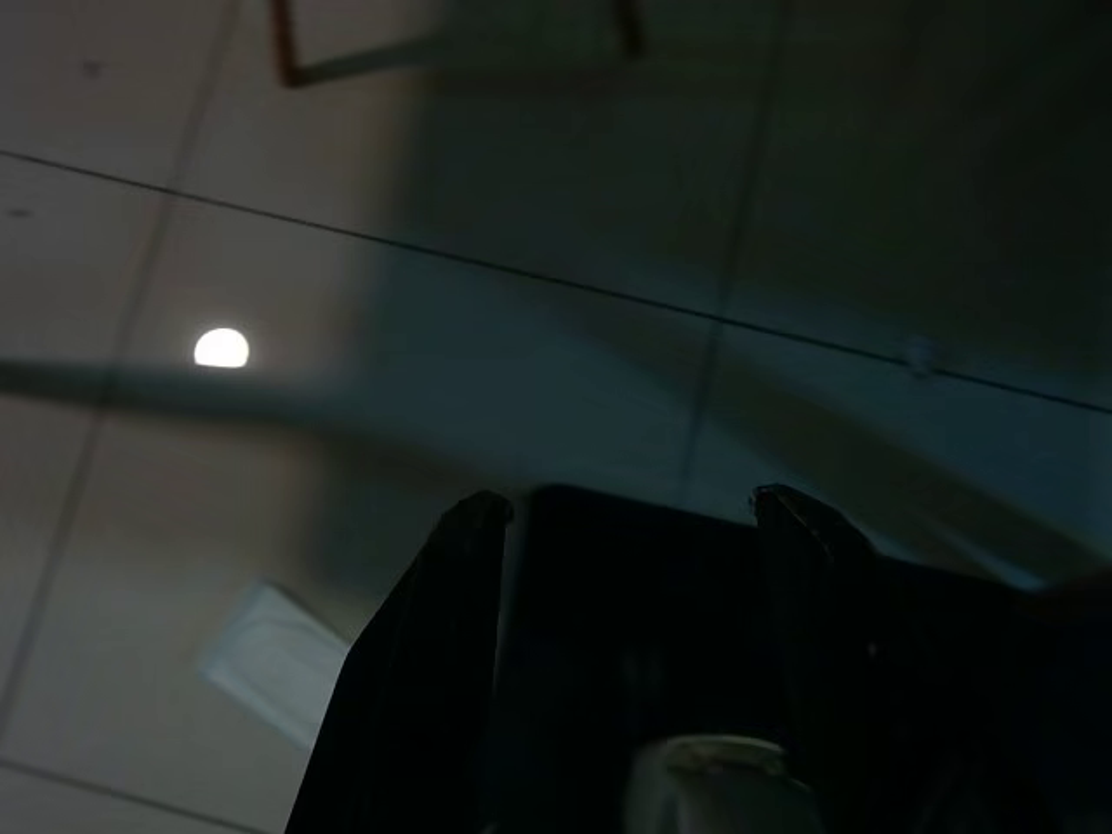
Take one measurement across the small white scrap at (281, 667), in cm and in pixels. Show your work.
Physical size ≈ 9.9 cm
Opposite edges: (251, 709), (315, 620)
Size in pixels = √((315 − 251)² + (709 − 620)²) = 110 px
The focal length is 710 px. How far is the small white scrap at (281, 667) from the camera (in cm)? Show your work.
Distance = focal length × physical size / size in pixels = 710 × 9.9 / 110 = 63.9 cm
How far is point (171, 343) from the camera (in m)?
0.72
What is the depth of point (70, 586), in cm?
67.3
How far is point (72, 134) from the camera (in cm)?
77.3
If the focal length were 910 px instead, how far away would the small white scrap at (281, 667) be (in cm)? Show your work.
Distance = focal length × physical size / size in pixels = 910 × 9.9 / 110 = 81.9 cm
